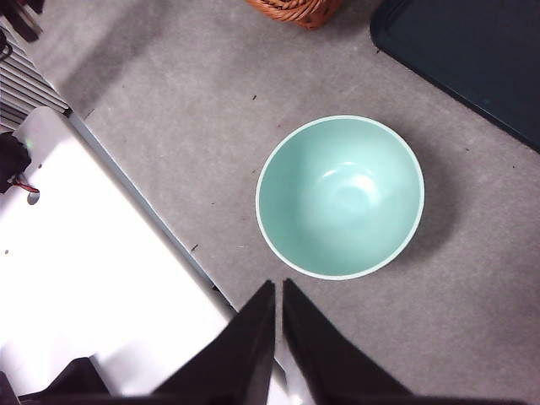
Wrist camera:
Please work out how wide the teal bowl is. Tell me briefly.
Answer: About 118 mm.
